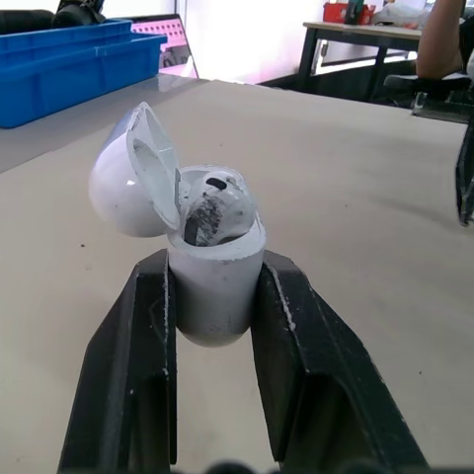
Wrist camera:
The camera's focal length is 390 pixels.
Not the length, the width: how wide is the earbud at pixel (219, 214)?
~1.4 cm
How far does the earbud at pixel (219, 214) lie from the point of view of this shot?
~7.5 cm
